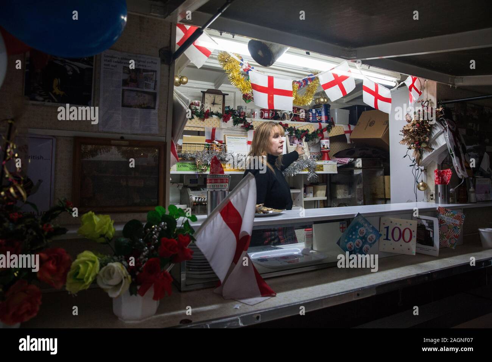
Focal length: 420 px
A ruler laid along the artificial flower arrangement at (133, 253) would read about 0.4 meters.
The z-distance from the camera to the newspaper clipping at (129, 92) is 1.6 meters.
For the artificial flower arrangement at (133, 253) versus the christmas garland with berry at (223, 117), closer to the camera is the artificial flower arrangement.
